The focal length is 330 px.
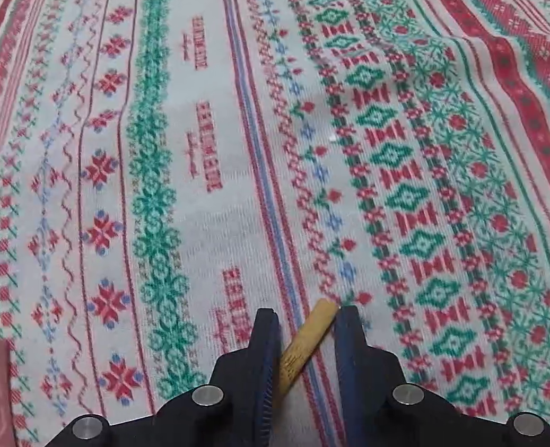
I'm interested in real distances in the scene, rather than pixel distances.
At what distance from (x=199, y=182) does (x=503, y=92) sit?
124 mm

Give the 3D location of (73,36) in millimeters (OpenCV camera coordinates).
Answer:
(-120, -107, 174)

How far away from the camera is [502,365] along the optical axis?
3.71 inches

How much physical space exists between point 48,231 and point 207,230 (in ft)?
0.234

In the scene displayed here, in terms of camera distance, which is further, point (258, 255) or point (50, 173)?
point (50, 173)

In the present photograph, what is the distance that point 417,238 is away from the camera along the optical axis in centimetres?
11.1

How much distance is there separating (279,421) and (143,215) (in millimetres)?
83

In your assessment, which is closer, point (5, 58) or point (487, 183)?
point (487, 183)

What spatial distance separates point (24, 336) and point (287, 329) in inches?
4.18

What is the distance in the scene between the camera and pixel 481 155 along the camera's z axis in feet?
0.380

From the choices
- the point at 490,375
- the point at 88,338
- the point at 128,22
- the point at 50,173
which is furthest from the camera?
the point at 128,22

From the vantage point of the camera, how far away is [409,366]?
0.326 feet

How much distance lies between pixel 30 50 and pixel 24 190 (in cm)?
11.0

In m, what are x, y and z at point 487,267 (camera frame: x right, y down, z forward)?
(0.068, 0.015, 0.104)

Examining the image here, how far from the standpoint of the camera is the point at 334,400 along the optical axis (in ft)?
0.329

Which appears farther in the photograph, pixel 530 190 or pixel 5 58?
pixel 5 58

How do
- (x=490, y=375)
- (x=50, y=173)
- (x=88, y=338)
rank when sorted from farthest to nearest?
(x=50, y=173)
(x=88, y=338)
(x=490, y=375)

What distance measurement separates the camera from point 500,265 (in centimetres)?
10.4

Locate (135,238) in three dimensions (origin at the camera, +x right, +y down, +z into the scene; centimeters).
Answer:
(-4.9, 0.6, 12.5)

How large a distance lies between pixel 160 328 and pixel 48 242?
6.2 centimetres

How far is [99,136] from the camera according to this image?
0.142 metres

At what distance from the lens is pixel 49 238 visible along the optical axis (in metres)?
0.130

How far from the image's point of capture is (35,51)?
0.178 m
